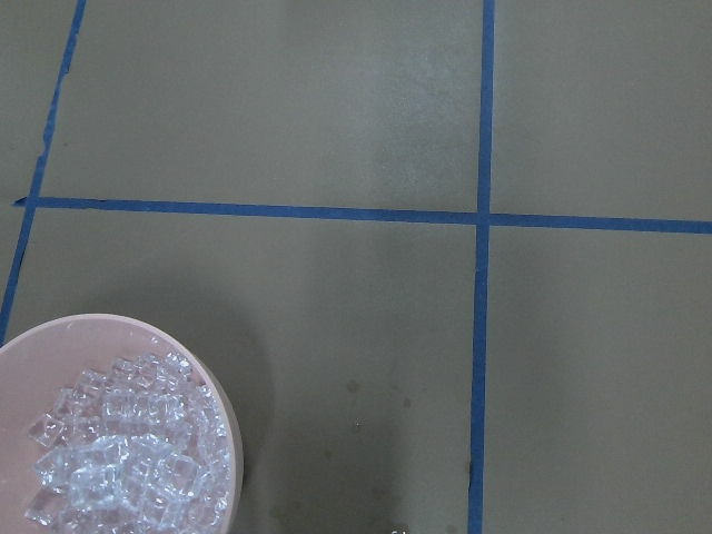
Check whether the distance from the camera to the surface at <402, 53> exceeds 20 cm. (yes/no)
Yes
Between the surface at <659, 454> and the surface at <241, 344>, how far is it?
About 32.3 cm.
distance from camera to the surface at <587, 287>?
It's about 40.1 cm away.
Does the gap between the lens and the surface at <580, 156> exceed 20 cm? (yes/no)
Yes
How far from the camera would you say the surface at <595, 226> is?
It's 41.2 cm away.
